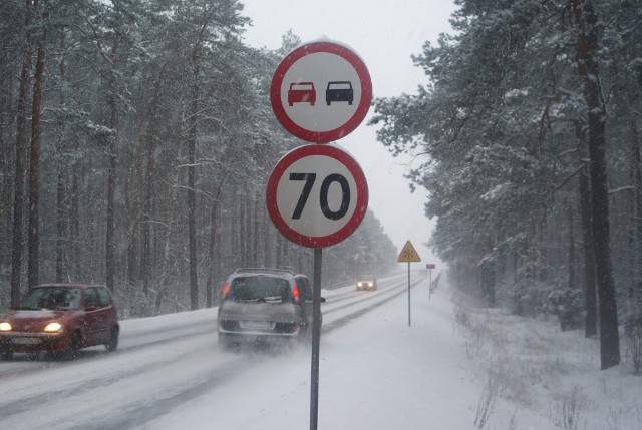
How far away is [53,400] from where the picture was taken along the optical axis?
7.09 meters

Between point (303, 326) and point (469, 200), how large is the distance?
7.90 m

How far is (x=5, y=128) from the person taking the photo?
26953 millimetres

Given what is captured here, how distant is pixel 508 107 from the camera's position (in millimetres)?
13828

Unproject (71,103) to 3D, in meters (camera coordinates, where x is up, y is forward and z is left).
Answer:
(3.93, 17.73, 8.81)

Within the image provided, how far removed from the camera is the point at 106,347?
11.8 m

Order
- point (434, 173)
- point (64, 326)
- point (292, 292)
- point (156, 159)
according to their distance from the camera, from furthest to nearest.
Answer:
point (156, 159), point (434, 173), point (292, 292), point (64, 326)

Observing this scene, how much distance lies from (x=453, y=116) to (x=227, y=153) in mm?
17013

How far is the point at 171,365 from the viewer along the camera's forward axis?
10344mm

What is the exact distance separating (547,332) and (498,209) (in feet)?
38.7

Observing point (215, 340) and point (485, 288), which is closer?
point (215, 340)

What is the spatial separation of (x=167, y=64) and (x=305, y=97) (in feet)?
78.4

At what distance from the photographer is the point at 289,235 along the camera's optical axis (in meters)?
3.36

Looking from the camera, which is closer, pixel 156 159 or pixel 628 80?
pixel 628 80

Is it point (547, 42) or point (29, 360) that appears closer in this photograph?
point (29, 360)

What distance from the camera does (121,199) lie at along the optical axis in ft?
123

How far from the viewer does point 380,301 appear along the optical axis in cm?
3425

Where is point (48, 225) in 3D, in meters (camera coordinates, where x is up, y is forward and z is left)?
(-0.70, 35.19, 19.09)

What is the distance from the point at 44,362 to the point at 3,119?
868 inches

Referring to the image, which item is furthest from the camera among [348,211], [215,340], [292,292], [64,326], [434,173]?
[434,173]

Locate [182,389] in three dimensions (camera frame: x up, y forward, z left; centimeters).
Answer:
(-285, 821, 227)

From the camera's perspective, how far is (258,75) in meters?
29.0

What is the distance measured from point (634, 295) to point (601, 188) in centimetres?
662
